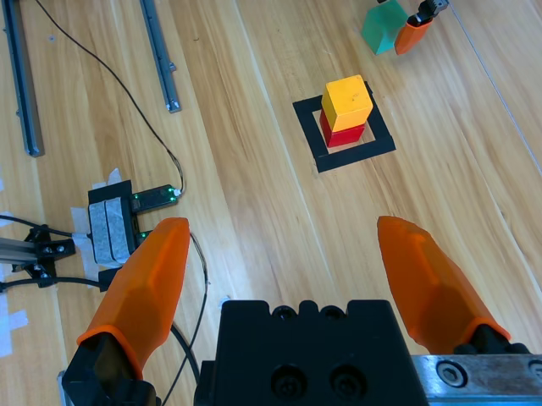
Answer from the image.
**Question:** Give me the width of the yellow cube at 347,105, please. Give it in millimeters.
**Answer:** Roughly 51 millimetres.

**Question:** Give the depth of the green cube at 386,19 relative to the camera. Give it in millimeters.
**Answer:** Roughly 409 millimetres.

**Question:** Which one is more distant from the lens: the rectangular block at 337,139 or the yellow cube at 347,105?
**Answer:** The rectangular block.

